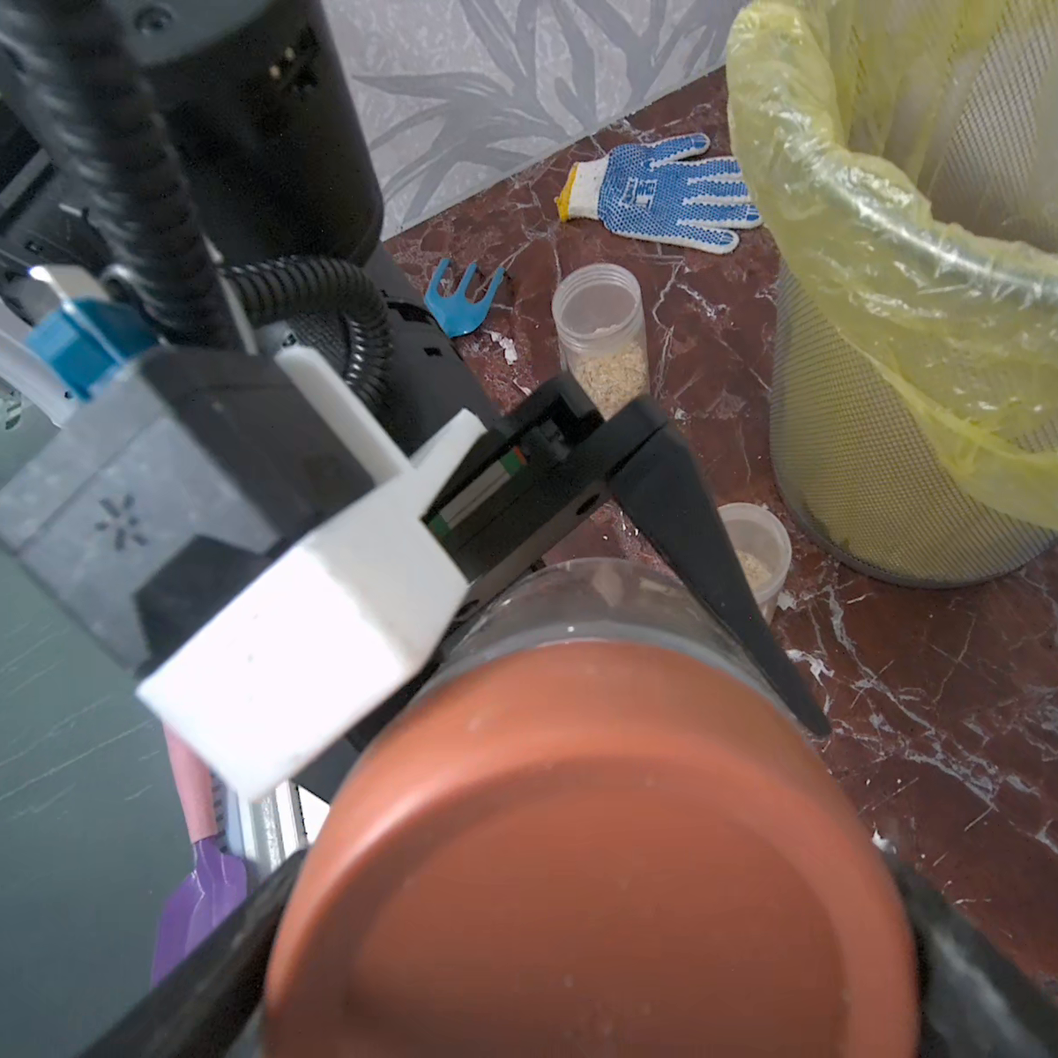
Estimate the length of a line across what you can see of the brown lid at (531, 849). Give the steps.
True span ≈ 6.7 cm
Opposite edges: (312, 849), (875, 849)
Span in the image = 875 − 312 = 563 px
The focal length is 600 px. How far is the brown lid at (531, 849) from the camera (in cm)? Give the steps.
Distance = focal length × true span ÷ span in the image = 600 × 6.7 ÷ 563 = 7.1 cm
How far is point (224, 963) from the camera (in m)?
0.068
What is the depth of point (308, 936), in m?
0.067
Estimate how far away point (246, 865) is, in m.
0.442
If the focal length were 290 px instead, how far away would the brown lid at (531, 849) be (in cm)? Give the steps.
Distance = focal length × true span ÷ span in the image = 290 × 6.7 ÷ 563 = 3.5 cm
